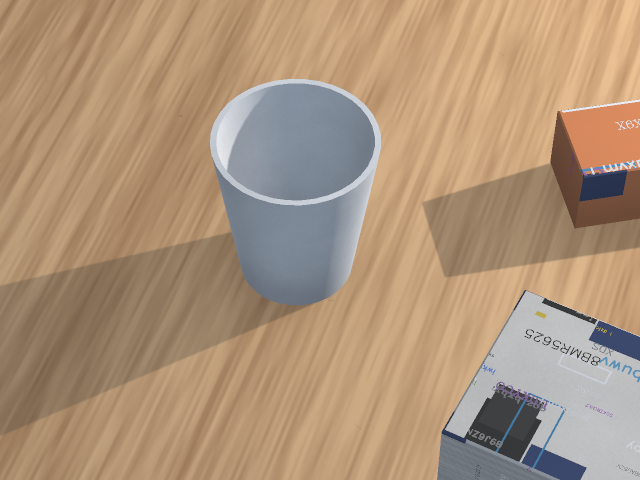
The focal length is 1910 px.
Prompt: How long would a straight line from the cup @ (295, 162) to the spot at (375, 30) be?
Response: Around 0.149 m

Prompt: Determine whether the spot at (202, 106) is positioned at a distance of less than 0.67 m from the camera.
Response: No

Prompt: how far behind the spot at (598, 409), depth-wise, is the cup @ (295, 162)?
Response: Around 0.291 m

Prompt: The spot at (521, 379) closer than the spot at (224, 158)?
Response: Yes

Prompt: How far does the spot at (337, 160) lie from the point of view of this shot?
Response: Around 0.947 m

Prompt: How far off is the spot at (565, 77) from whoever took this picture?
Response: Around 1.053 m

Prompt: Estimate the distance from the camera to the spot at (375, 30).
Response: Around 1.076 m

